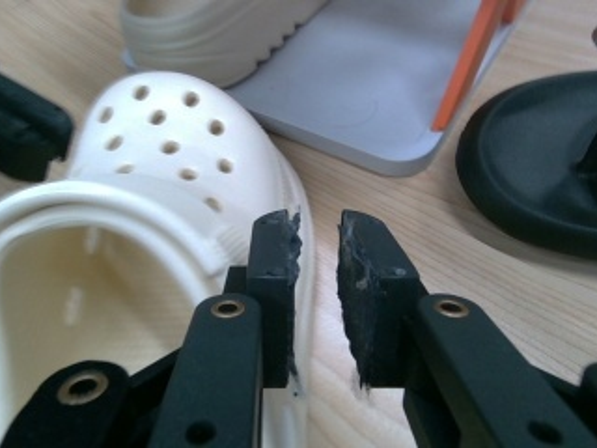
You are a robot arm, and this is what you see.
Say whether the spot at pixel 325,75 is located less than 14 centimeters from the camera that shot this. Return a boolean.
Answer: False
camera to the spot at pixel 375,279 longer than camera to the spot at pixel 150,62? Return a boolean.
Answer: False
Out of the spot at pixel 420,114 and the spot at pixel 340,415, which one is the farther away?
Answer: The spot at pixel 420,114.
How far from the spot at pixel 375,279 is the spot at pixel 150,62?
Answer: About 21.8 centimeters.
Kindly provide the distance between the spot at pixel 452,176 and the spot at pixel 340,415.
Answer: About 13.2 centimeters.
